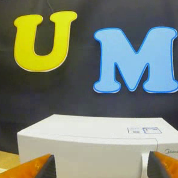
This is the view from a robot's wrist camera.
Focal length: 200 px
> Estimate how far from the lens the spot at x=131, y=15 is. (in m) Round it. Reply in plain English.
The spot at x=131, y=15 has a depth from the camera of 0.76 m.
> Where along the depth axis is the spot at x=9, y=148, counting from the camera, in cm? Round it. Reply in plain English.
From the lens, the spot at x=9, y=148 is about 86 cm away.
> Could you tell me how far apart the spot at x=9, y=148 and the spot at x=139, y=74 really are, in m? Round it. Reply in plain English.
In the real scene, the spot at x=9, y=148 and the spot at x=139, y=74 are separated by 0.71 m, point to point.
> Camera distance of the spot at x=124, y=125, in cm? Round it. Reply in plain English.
The distance between the lens and the spot at x=124, y=125 is 57 cm.
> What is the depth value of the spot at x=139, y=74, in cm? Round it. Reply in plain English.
The spot at x=139, y=74 sits 74 cm from the camera.
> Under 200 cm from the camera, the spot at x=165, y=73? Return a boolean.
true
